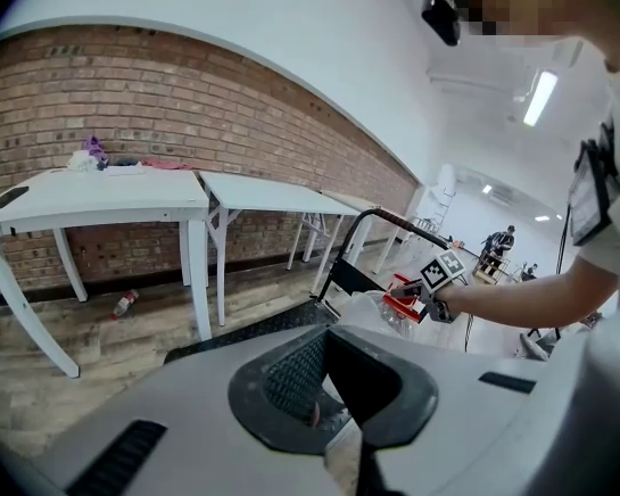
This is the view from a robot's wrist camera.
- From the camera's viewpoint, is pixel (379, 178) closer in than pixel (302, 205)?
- no
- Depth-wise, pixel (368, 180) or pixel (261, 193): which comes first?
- pixel (261, 193)
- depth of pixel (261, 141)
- 38.8 in
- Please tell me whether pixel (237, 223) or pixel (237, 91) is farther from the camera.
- pixel (237, 223)
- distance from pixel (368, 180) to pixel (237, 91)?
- 65.6 in
